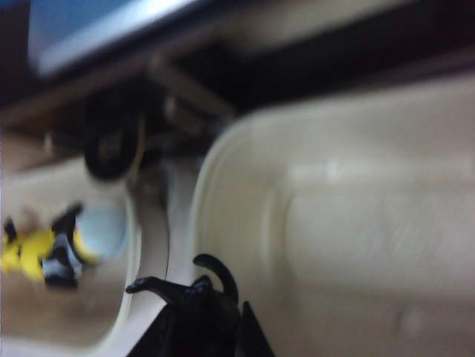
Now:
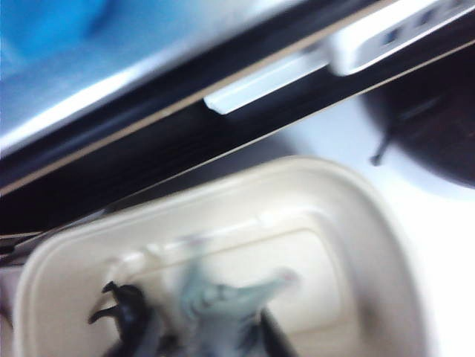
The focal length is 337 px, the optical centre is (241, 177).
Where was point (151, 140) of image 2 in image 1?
[374, 36]
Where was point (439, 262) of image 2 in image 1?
out of view
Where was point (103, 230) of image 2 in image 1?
[297, 127]
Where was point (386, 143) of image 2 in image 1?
out of view
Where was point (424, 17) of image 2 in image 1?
out of view
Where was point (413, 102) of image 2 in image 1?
out of view
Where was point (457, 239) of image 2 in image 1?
out of view
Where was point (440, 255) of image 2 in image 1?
out of view
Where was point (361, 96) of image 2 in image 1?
out of view
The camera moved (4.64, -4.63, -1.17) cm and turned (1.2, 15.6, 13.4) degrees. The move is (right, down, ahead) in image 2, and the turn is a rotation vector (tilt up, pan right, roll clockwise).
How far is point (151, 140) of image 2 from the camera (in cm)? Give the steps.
Match in image 1: (374, 36)
Lens distortion: small
Without the rotation = (374, 36) rotated by (-1.2, -15.6, -13.4) degrees = (244, 36)
Parallax in y = 36 − 140 = -104 px
Pixels from centre = 36 − 177 = -141 px
Depth = (focal length × move down − pixels from centre × move ahead) / parallax = (337 × (-4.63) − (-141) × (-1.17)) / (-104) = (-1560.31 − 164.97) / (-104) = -1725.28 / (-104) = 16.6 cm
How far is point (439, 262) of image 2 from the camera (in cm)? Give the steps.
Match in image 1: out of view, so can't triangulate
Estimated depth ≈ 16.8 cm
